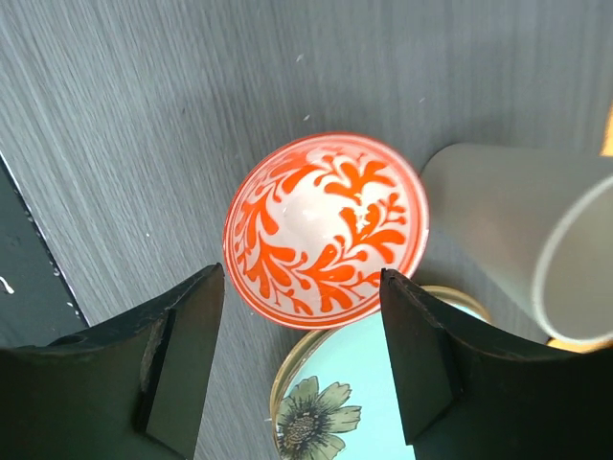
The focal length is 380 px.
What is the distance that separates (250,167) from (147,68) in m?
0.078

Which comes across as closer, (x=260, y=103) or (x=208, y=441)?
(x=260, y=103)

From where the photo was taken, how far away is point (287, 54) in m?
0.216

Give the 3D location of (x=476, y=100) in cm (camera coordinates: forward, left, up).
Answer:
(25.4, -11.5, 8.8)

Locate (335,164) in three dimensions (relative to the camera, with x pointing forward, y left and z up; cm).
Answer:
(22.5, -1.7, 3.9)

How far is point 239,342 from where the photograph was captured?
0.285 metres

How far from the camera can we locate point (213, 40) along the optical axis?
0.205 meters

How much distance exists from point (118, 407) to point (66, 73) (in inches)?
7.74

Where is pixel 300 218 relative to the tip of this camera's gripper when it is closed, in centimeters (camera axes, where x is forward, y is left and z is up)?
(9.2, 0.2, 2.5)

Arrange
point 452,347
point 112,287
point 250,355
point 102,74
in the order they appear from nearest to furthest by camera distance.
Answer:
point 452,347 → point 102,74 → point 112,287 → point 250,355

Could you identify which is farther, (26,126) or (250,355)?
(250,355)

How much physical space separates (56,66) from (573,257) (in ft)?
0.984

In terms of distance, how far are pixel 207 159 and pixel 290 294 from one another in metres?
0.097

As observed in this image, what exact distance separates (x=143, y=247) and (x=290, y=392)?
146 mm

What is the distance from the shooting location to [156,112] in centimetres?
21.2

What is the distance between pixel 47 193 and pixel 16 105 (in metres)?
0.048

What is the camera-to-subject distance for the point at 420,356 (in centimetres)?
9.6

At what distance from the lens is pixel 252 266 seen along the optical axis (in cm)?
21.9

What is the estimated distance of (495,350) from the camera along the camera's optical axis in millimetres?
68

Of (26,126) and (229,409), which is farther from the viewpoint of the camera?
(229,409)

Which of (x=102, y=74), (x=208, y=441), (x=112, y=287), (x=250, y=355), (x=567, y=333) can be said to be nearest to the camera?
(x=567, y=333)

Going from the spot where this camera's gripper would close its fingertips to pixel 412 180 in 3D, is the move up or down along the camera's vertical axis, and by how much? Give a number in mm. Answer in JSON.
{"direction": "up", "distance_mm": 44}

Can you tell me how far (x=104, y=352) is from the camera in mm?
62

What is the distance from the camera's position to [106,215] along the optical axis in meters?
0.227

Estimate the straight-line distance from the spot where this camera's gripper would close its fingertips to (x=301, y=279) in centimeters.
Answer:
9.4

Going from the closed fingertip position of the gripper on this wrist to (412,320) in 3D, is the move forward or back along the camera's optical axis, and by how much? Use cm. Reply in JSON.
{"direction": "back", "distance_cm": 4.6}

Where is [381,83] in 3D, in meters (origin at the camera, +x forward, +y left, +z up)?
(0.235, -0.046, 0.092)
